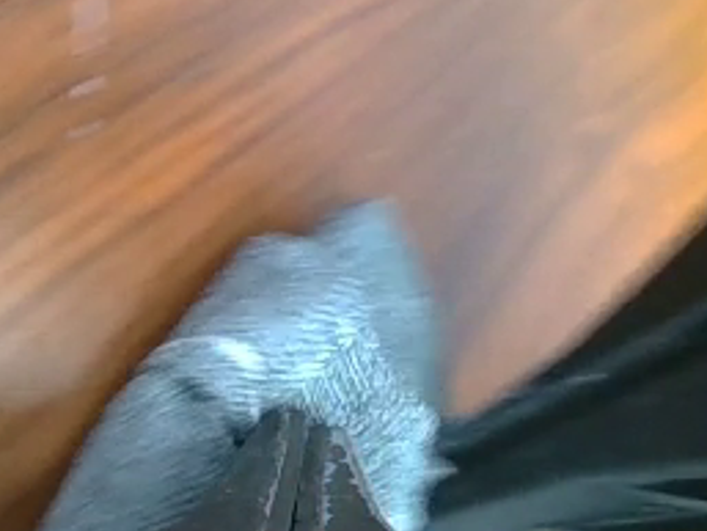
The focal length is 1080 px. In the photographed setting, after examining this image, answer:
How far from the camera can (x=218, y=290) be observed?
0.491 feet

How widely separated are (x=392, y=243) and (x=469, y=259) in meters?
0.04

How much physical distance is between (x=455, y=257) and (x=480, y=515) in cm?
5.5

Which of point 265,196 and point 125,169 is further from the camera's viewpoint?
point 265,196

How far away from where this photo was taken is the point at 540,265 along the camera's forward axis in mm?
240

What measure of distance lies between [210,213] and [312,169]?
0.077 ft

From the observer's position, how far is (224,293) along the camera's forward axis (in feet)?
0.49

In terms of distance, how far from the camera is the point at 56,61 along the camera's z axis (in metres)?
0.13

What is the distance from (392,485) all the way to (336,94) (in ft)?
0.20

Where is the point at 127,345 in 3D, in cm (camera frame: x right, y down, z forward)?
(-3.0, 1.1, 14.3)

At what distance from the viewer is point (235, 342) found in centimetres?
14.3

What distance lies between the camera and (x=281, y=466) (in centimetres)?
12.1

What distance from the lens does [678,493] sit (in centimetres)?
15.9

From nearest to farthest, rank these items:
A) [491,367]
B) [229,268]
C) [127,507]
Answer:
[127,507], [229,268], [491,367]

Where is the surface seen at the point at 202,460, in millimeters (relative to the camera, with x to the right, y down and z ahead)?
(-19, 25, 139)

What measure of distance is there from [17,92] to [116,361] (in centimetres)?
3.8

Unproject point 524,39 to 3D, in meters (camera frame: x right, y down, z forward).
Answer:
(0.036, -0.047, 0.223)

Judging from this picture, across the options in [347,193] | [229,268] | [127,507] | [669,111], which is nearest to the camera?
[127,507]

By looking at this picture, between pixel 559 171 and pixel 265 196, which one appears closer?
pixel 265 196

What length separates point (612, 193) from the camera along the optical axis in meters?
0.27

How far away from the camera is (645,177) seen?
0.935ft

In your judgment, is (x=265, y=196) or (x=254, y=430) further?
(x=265, y=196)

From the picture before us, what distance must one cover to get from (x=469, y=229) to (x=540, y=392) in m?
0.05
